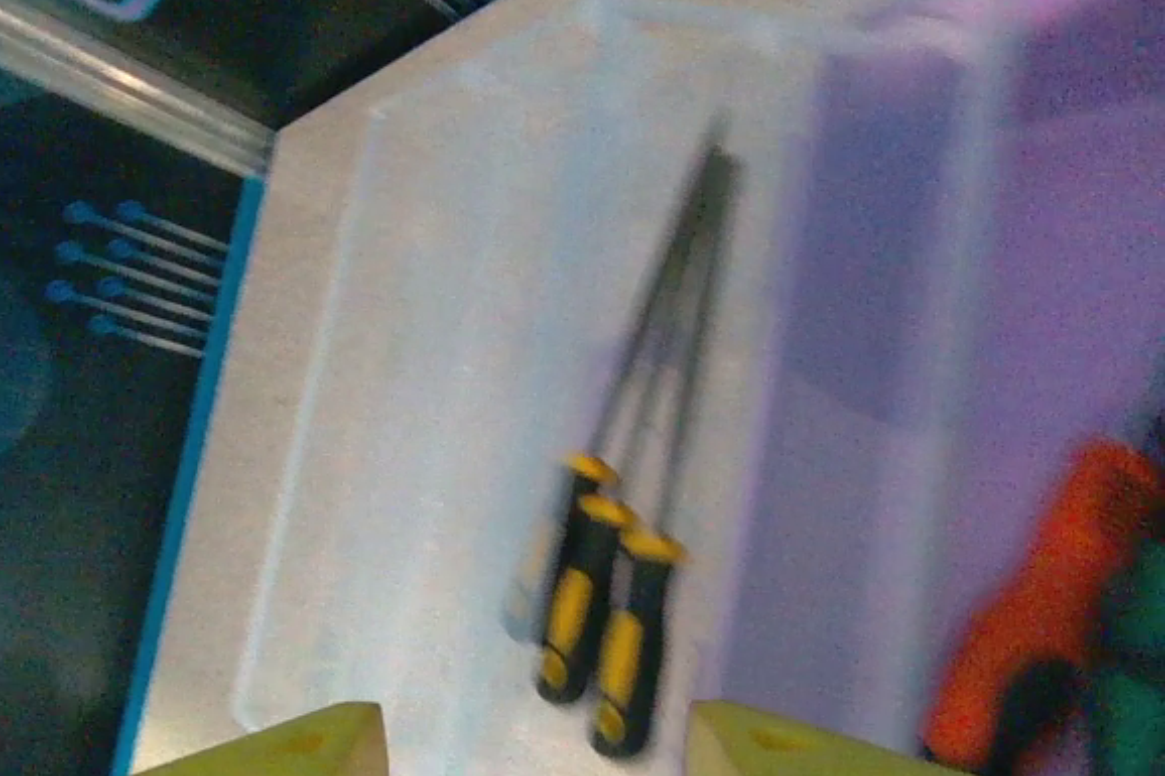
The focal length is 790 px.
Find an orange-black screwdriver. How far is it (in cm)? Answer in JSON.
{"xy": [633, 648], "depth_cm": 20.9}
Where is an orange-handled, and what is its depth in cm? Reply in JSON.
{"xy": [1006, 694], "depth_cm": 19.3}
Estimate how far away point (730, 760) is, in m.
0.075
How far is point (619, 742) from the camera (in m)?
0.207
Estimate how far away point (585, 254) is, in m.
0.255
